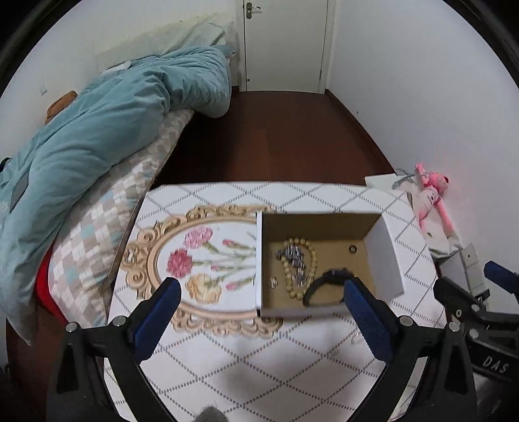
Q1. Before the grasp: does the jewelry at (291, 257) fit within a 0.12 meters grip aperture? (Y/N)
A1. Y

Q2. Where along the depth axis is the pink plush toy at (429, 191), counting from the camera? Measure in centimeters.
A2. 58.5

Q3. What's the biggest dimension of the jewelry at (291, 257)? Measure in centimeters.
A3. 7.7

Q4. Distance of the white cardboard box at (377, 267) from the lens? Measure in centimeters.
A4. 24.9

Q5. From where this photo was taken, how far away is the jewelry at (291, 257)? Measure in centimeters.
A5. 27.6

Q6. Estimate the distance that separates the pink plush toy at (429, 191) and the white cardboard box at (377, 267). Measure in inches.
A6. 25.4

